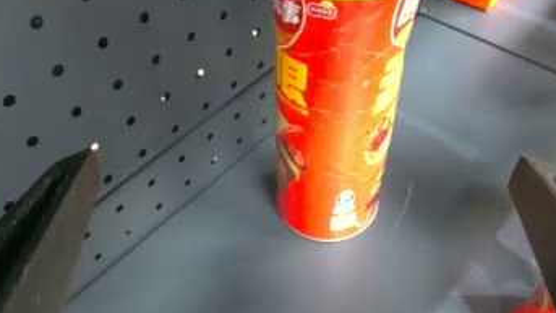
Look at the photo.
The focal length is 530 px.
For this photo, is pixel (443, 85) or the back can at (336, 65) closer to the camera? Looks like the back can at (336, 65).
